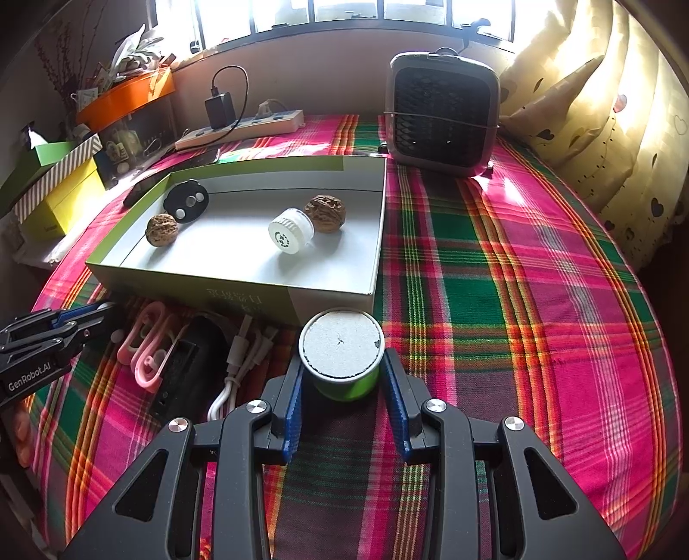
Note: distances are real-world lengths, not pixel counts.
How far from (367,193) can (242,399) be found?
0.19 meters

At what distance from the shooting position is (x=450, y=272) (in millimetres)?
166

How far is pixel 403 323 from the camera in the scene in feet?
0.47

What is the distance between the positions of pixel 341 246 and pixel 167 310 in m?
0.12

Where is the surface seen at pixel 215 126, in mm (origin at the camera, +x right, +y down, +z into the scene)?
(-239, -307, 389)

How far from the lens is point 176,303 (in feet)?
0.49

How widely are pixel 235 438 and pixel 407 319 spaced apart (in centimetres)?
10.9

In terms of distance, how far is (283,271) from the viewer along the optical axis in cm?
17.1

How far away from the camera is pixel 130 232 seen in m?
0.20

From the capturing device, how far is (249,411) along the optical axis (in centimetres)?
7.6

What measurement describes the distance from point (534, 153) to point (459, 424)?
0.52 metres

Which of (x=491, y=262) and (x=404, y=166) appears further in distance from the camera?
(x=404, y=166)

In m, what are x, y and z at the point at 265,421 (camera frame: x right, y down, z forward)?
(-0.025, 0.043, 0.075)

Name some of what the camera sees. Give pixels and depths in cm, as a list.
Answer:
- plaid-covered worktop (538, 302): 14.6 cm
- black case (189, 370): 10.8 cm
- box (335, 297): 11.5 cm

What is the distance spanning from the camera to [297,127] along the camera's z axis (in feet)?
1.28

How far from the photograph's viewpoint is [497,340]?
0.13 metres

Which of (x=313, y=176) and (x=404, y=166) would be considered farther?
(x=404, y=166)

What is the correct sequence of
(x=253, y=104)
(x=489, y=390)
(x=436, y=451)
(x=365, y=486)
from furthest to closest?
(x=253, y=104)
(x=489, y=390)
(x=365, y=486)
(x=436, y=451)
